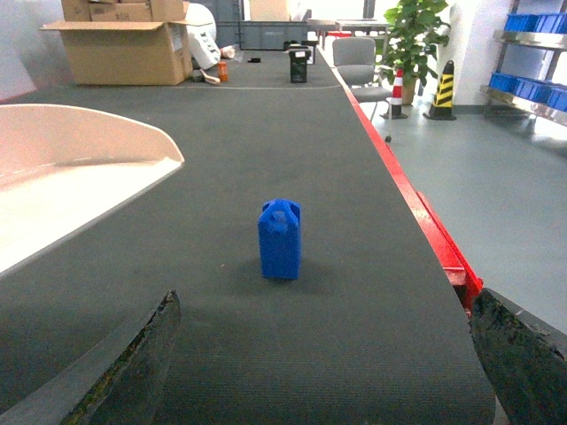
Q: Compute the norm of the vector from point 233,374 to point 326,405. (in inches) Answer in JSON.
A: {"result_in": 3.6}
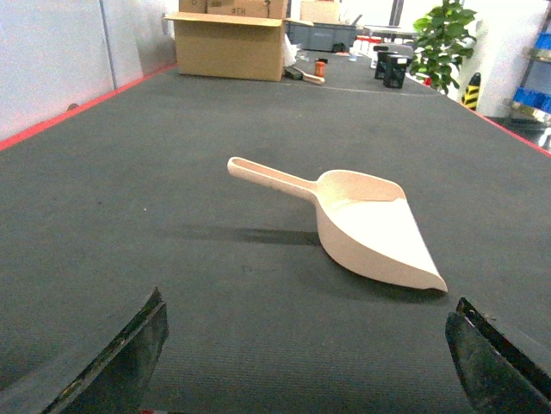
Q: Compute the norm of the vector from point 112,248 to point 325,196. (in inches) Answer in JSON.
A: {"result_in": 12.2}
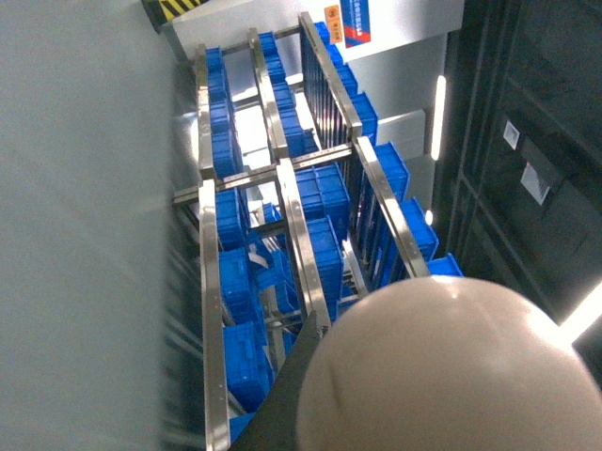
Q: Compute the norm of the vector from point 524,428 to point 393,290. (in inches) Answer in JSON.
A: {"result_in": 1.5}
